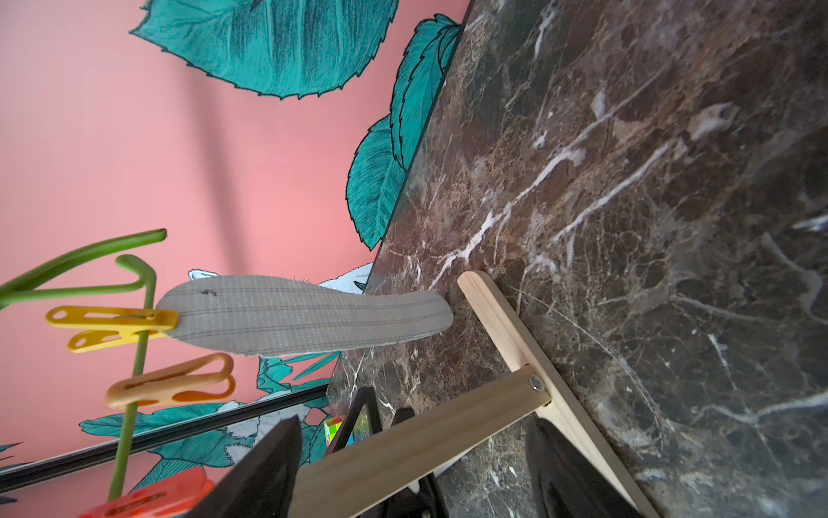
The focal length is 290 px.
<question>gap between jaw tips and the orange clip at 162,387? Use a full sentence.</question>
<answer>The distance from the fingertips to the orange clip at 162,387 is 5.8 inches.</answer>
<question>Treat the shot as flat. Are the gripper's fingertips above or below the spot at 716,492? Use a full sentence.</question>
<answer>In the shot, the gripper's fingertips are above the spot at 716,492.</answer>
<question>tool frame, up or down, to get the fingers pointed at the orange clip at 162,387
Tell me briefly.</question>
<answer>The gripper should go down.</answer>
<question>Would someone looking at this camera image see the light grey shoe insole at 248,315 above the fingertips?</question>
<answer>Yes.</answer>
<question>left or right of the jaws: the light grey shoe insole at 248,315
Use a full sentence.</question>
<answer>Relative to the gripper, the light grey shoe insole at 248,315 is on the left.</answer>
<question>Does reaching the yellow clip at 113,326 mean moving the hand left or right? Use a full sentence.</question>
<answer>The side of the gripper that the yellow clip at 113,326 is on is the left.</answer>
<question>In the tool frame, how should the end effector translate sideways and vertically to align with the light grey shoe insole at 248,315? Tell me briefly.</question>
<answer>It's 4.6 inches to the left and 1.3 inches down.</answer>
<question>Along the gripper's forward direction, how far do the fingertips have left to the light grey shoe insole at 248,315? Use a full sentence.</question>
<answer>Moving straight along its axis, the tool tip reaches the level of the light grey shoe insole at 248,315 after 4.2 inches.</answer>
